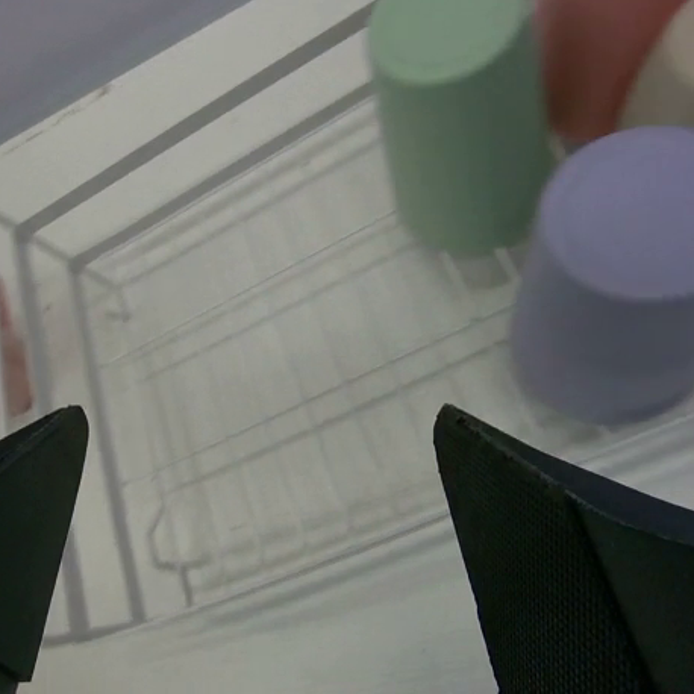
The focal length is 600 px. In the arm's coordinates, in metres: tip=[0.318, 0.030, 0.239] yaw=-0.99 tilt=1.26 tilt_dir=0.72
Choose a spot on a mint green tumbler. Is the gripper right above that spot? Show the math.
Mint green tumbler: pixel (450, 31)
Where the gripper would land: (418, 496)
Gap right in the picture ≈ 0.058 m
Gap up in the picture ≈ 0.152 m
Picture right, in the arm's axes = (cos(yaw), sin(yaw)) = (cos(-0.99), sin(-0.99)) = (0.549, -0.836)
Picture up, in the arm's axes = (-sin(yaw), cos(yaw)) = (0.836, 0.549)
Move = gap right · picture right + gap up · picture up = 0.058 · (0.549, -0.836) + 0.152 · (0.836, 0.549) = (0.159, 0.035) m
Goal = tip + move = (0.318, 0.030) + (0.159, 0.035) = (0.477, 0.065) m
Distance to move = √(0.159² + 0.035²) = 0.163 m
Lined up (within 0.02 m)? 0.163 ≥ 0.02, so no
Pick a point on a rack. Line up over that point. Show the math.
Rack: pixel (265, 346)
Where the gripper would land: (418, 496)
Gap right in the picture ≈ -0.094 m
Gap up in the picture ≈ 0.105 m
Picture right, in the arm's axes = (cos(yaw), sin(yaw)) = (cos(-0.99), sin(-0.99)) = (0.549, -0.836)
Picture up, in the arm's axes = (-sin(yaw), cos(yaw)) = (0.836, 0.549)
Move = gap right · picture right + gap up · picture up = -0.094 · (0.549, -0.836) + 0.105 · (0.836, 0.549) = (0.036, 0.136) m
Goal = tip + move = (0.318, 0.030) + (0.036, 0.136) = (0.354, 0.166) m
Distance to move = √(0.036² + 0.136²) = 0.141 m
Already lined up (within 0.02 m)? 0.141 ≥ 0.02, so no
